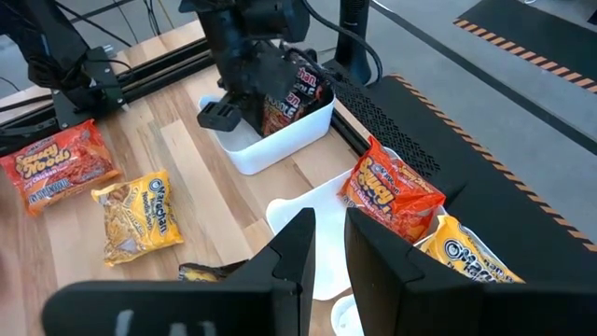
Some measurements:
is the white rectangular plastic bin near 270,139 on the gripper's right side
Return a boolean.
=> False
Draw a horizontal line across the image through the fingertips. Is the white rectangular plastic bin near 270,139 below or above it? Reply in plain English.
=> The white rectangular plastic bin near 270,139 appears above the fingertips in the image.
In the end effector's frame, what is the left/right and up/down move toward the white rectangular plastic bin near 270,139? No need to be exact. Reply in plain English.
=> The in-plane displacement from the gripper axis to the white rectangular plastic bin near 270,139 amounts to 6 cm to the left and 6 cm down.
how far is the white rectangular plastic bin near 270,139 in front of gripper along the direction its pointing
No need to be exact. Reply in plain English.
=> The forward offset of the white rectangular plastic bin near 270,139 from the gripper's fingertips along the tool axis is 35 cm.
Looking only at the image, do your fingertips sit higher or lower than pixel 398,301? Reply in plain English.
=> In the image, the fingertips appear higher than pixel 398,301.
